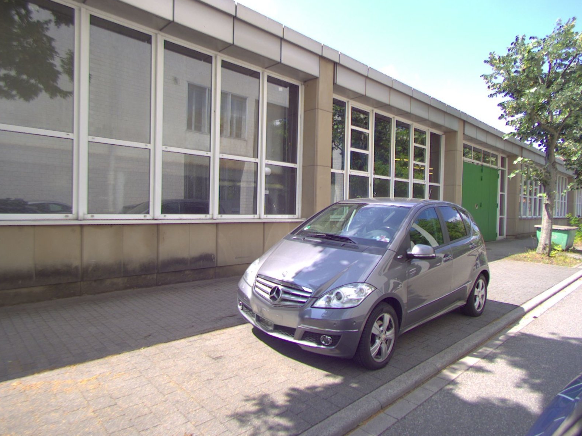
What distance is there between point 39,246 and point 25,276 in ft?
1.32

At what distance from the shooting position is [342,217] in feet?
15.2

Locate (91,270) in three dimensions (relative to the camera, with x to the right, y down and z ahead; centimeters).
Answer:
(-299, 76, 535)

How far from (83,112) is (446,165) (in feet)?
40.6

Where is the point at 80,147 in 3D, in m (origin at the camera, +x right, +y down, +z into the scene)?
(-3.15, -1.01, 5.31)

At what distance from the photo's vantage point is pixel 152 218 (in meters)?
6.13

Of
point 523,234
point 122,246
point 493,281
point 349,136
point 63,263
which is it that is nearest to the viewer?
point 63,263

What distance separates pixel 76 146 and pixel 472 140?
1516cm

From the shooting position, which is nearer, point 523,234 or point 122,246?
point 122,246

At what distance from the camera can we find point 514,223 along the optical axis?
19.3 metres

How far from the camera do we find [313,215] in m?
4.92

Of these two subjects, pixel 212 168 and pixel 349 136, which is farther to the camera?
pixel 349 136

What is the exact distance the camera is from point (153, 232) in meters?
6.02

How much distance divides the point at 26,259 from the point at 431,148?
13.6 meters

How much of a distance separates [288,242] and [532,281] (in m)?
6.17

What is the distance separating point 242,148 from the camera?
26.0 feet

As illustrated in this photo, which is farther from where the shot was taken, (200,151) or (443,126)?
(443,126)

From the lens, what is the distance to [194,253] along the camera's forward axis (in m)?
6.59

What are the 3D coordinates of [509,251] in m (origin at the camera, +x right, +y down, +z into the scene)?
(7.51, 1.10, 12.95)

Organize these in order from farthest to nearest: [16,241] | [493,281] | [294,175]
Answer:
[294,175] → [493,281] → [16,241]

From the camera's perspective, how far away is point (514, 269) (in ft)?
30.6

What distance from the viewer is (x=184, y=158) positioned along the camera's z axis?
702 centimetres

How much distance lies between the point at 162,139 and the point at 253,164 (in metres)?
2.45
